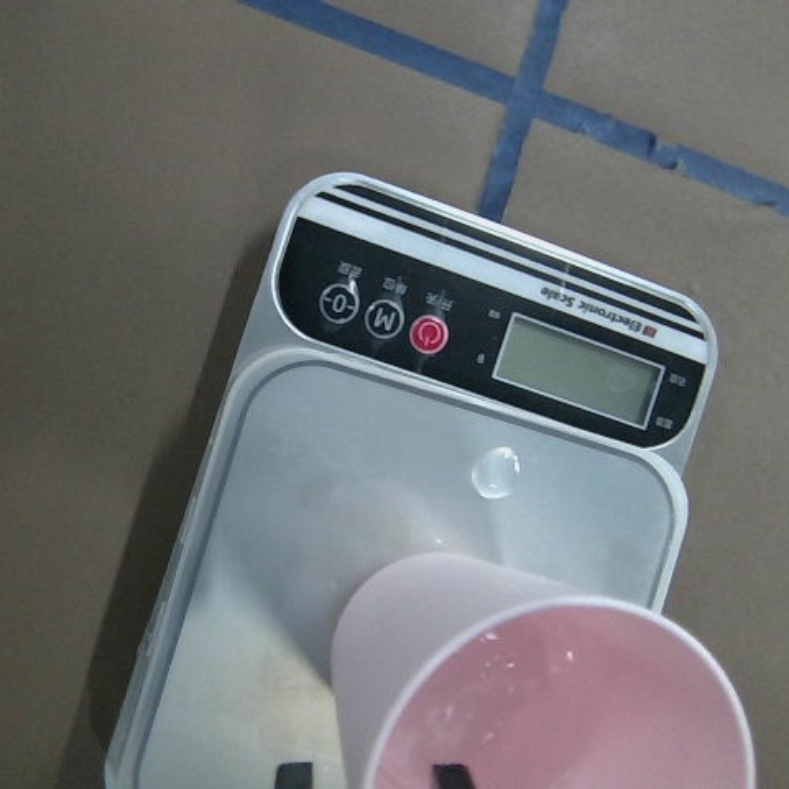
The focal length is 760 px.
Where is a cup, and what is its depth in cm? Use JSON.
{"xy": [625, 674], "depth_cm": 18.1}
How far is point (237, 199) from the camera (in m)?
0.243
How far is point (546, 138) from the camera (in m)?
0.258
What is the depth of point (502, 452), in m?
0.225
